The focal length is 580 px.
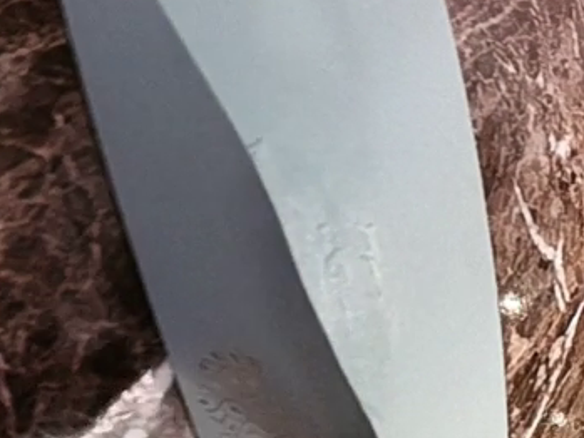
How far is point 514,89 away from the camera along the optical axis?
7.43 inches

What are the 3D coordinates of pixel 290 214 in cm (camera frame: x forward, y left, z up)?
(13.6, 0.0, 0.1)

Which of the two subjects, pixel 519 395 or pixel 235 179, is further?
pixel 519 395

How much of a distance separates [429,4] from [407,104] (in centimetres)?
3.3

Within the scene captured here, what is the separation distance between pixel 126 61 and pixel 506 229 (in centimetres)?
14.5

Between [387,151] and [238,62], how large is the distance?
50 mm

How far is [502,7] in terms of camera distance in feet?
0.599

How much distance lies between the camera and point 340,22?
0.140 meters

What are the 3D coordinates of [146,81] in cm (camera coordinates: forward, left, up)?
(9.6, 2.5, 2.4)

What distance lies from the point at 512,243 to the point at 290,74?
0.358ft

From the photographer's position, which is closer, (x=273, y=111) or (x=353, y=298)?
(x=273, y=111)

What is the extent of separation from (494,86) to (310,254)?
91mm

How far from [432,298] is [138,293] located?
92 mm

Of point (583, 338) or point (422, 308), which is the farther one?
point (583, 338)

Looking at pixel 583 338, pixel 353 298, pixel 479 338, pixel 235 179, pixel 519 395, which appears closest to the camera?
pixel 235 179

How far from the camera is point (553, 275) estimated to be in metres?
0.215

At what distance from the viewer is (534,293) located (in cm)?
20.7

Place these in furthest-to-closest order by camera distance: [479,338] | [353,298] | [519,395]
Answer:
[519,395] > [479,338] > [353,298]

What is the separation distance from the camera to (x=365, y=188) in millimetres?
150

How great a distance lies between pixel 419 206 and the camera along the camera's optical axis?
6.39 inches

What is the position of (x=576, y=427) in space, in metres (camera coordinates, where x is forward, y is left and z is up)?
(0.251, -0.142, -0.104)

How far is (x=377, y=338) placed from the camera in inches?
6.24

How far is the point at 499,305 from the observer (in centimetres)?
19.4
